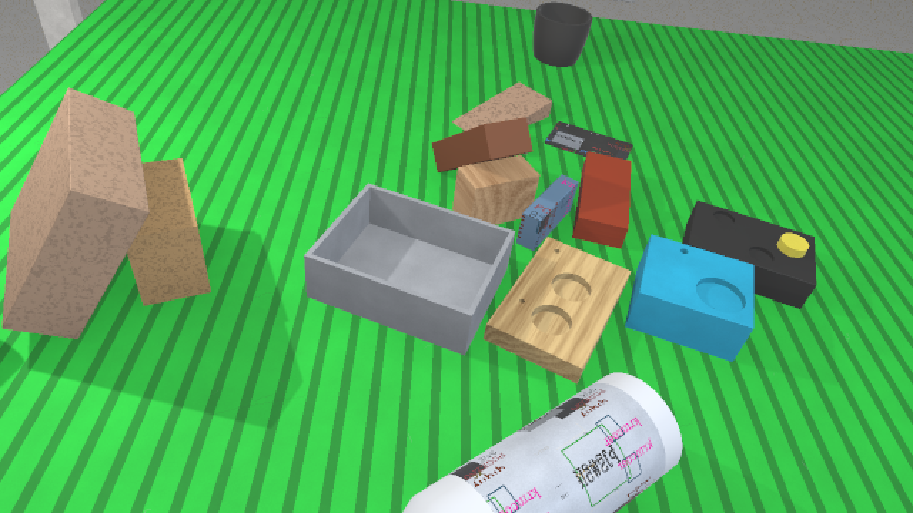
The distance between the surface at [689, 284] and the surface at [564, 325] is 10 cm.
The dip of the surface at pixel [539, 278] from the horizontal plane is 0°.
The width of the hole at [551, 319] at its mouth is 3 cm.
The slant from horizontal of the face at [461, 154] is 90°.
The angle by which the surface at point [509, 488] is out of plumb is 89°.
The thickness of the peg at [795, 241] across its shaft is 2 cm.
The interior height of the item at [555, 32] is 5 cm.
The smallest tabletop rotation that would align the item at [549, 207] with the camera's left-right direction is 57°.
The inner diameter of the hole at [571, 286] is 3 cm.
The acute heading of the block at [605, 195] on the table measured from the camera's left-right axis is 77°.
